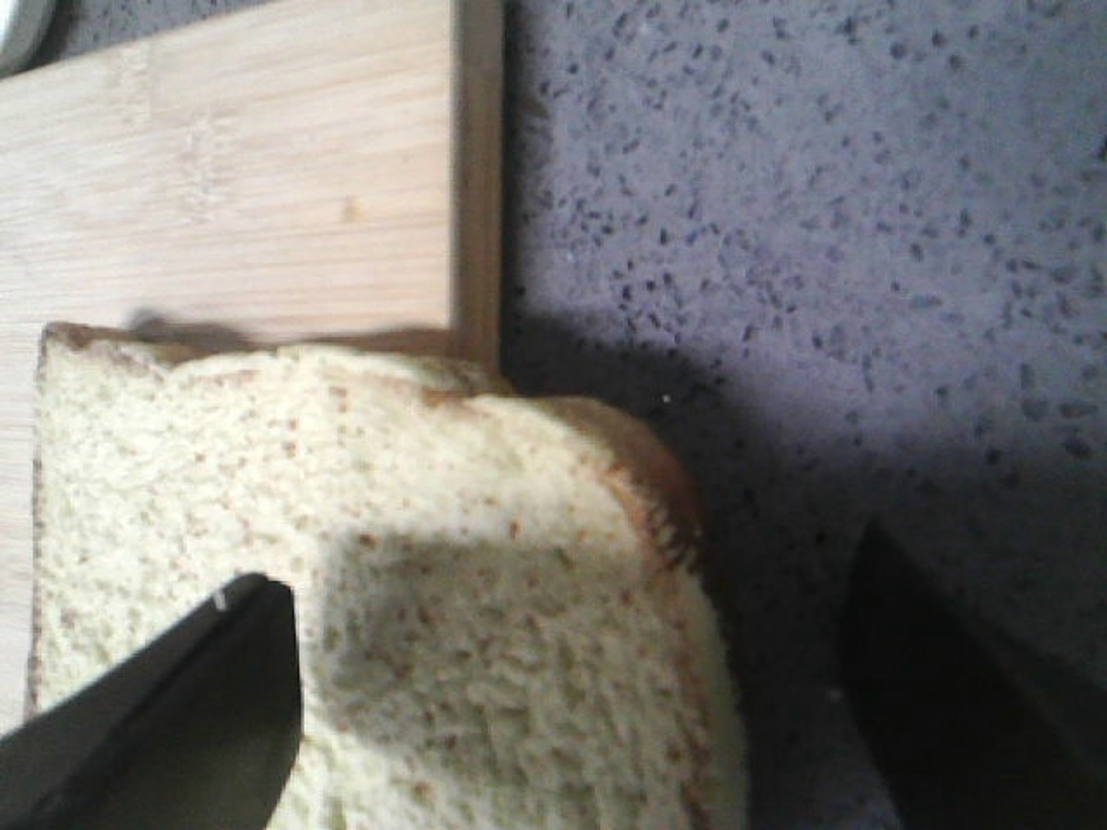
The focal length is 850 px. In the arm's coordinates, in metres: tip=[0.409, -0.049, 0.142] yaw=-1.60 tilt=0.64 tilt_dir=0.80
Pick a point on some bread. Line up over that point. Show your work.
Bread: at (469, 573)
Going straight down, the gripper lands at: (569, 628)
Offset right in the image ≈ -0.015 m
Offset up in the image ≈ 0.008 m
Image right, in the arm's axes = (cos(yaw), sin(yaw)) = (cos(-1.60), sin(-1.60)) = (-0.029, -1.000)
Image up, in the arm's axes = (-sin(yaw), cos(yaw)) = (1.000, -0.029)
Move = offset right · image right + offset up · image up = -0.015 · (-0.029, -1.000) + 0.008 · (1.000, -0.029) = (0.008, 0.015) m
New position = tip + move = (0.409, -0.049) + (0.008, 0.015) = (0.417, -0.034) m
Length of the move = √(0.008² + 0.015²) = 0.017 m
Lined up already (within 0.02 m)? 0.017 < 0.02, so yes
